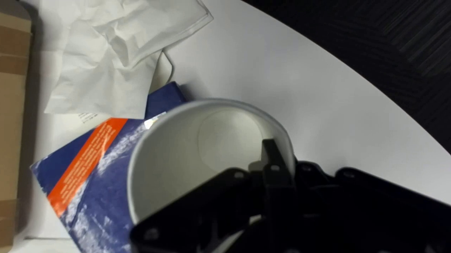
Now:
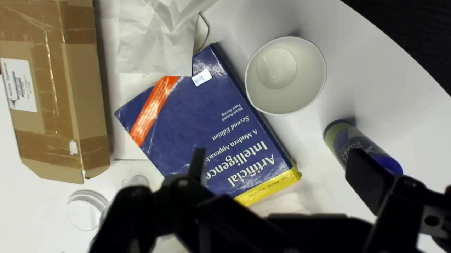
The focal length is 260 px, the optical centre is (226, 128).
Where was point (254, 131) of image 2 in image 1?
hidden
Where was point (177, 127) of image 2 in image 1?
[117, 189]
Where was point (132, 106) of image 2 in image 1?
[59, 158]
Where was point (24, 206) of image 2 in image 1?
out of view
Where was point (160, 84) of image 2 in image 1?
[101, 129]
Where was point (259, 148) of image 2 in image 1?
hidden
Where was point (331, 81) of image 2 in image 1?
[319, 138]
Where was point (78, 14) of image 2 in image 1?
[7, 37]
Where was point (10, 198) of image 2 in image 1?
out of view
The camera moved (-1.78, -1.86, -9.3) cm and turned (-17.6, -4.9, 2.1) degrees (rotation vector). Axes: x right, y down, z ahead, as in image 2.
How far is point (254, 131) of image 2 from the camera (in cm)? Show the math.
Match in image 1: hidden, so can't triangulate
Estimated depth ≈ 38.2 cm
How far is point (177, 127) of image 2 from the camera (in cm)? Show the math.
Match in image 1: (117, 189)
Lens distortion: small
Without the rotation = (117, 189) rotated by (17.6, 4.9, -2.1) degrees = (146, 111)
Parallax in x = 146 - 177 = -31 px
Pixels from centre = 146 - 226 = -80 px
Depth = (focal length × move right - pixels from centre × move ahead) / parallax = (260 × (-1.78) - (-80) × (-9.3)) / (-31) = (-462.8 - 744) / (-31) = -1206.8 / (-31) = 38.9 cm
